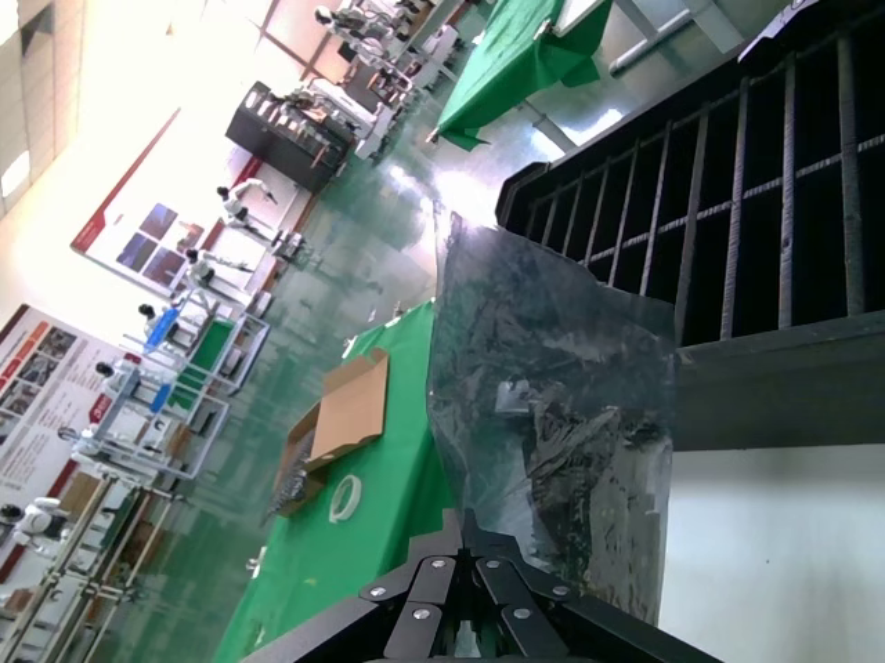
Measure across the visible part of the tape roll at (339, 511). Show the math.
True span ≈ 9.4 cm
Opposite edges: (334, 522), (356, 478)
Span in the image = √((356 − 334)² + (522 − 478)²) = 49 px
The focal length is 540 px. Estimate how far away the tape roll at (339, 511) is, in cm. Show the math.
Distance from the camera = focal length × true span ÷ span in the image = 540 × 9.4 ÷ 49 = 103.6 cm
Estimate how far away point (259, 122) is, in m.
7.320
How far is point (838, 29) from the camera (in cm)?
42.2
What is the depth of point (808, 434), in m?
0.398
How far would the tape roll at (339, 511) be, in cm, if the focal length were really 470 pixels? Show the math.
Distance from the camera = focal length × true span ÷ span in the image = 470 × 9.4 ÷ 49 = 90.2 cm
